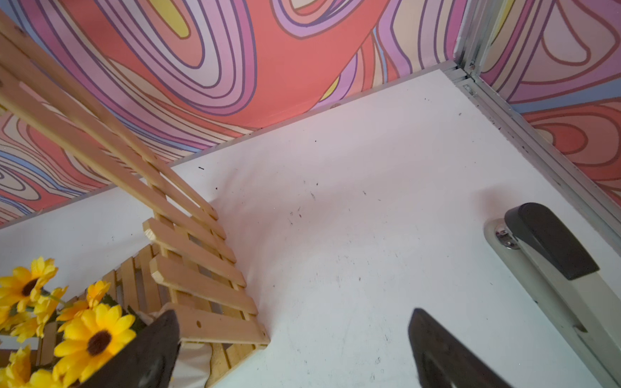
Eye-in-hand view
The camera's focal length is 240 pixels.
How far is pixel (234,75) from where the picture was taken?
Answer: 404 millimetres
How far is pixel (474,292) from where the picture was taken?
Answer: 268 millimetres
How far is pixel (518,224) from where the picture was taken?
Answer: 242 millimetres
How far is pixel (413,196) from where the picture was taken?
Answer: 333 millimetres
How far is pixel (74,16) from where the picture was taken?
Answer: 294 millimetres
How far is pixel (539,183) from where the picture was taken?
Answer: 310 millimetres
